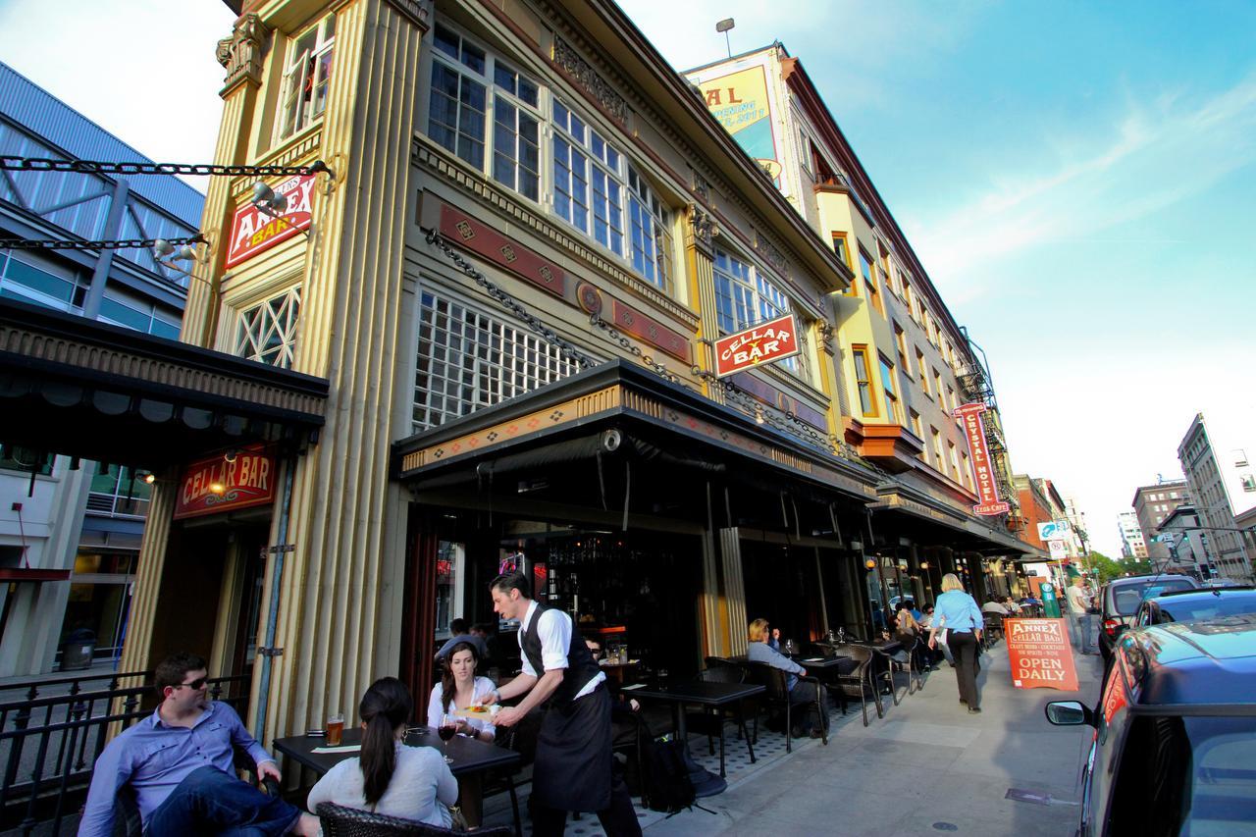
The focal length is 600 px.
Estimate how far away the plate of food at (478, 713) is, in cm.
429.7
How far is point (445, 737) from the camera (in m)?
4.04
